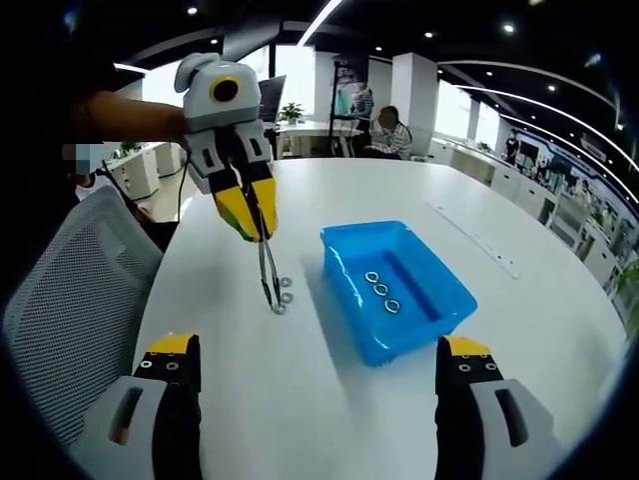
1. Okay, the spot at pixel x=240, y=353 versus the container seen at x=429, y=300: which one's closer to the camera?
spot at pixel x=240, y=353
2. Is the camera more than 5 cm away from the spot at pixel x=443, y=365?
Yes
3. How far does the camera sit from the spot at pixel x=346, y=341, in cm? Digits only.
19.3
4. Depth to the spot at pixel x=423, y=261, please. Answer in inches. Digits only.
9.5
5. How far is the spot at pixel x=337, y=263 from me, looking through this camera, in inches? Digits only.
8.5
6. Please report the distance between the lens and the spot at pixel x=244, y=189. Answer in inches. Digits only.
6.5
